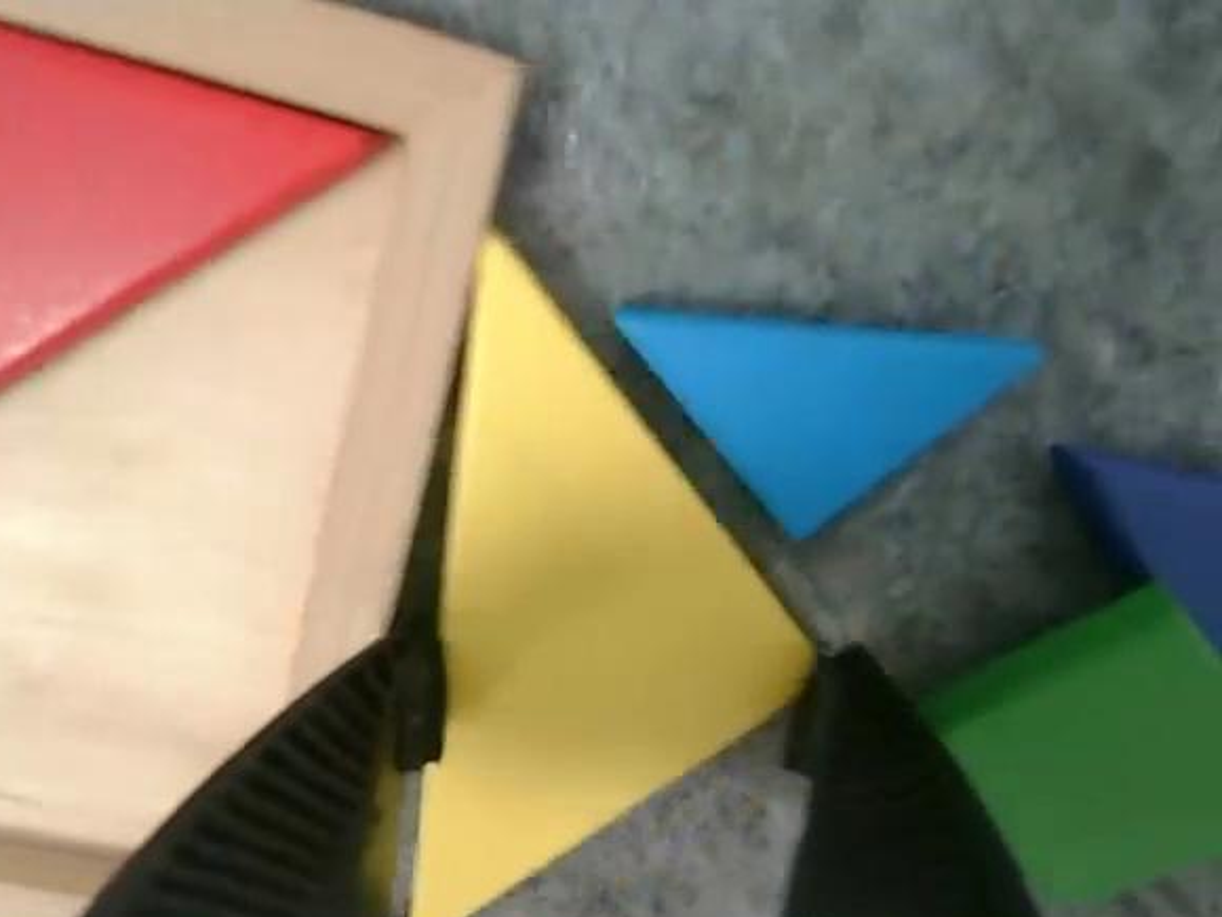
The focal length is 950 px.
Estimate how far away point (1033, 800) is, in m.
0.122
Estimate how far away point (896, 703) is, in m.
0.108
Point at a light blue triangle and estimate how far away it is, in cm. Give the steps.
Position in the image: (822, 403)
Edge pixels: (811, 533), (829, 323)
Apparent span = √((829 − 811)² + (533 − 323)²) = 211 px
Real span ≈ 2.4 cm
Depth = focal length × real span / apparent span = 950 × 2.4 / 211 = 10.8 cm
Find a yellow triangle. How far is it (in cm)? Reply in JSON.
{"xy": [580, 612], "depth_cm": 11.3}
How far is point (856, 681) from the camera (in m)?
0.111
